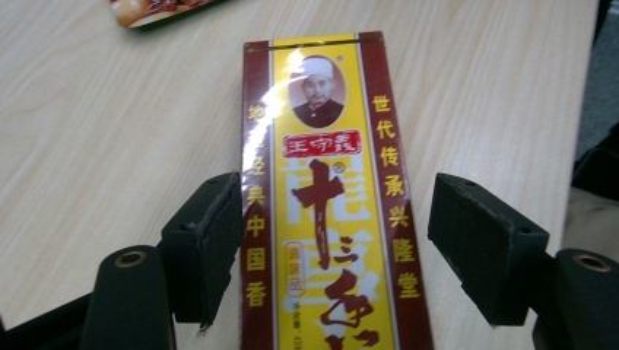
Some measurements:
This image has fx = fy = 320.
Prompt: What's the camera depth reading for point [100, 70]?
Response: Roughly 162 millimetres.

Prompt: Need depth of the yellow-and-maroon spice box at [329, 204] from the camera.
Response: Roughly 108 millimetres.

Prompt: Tell me how far into the scene point [532, 290] sits, measured from the camera.
Response: Roughly 68 millimetres.

Prompt: Tell me if the bench at [110, 131] is farther away than point [339, 276]. Answer yes or no.
Response: Yes.

Prompt: How far is point [432, 83] from me, looking through this camera?
Response: Roughly 150 millimetres.

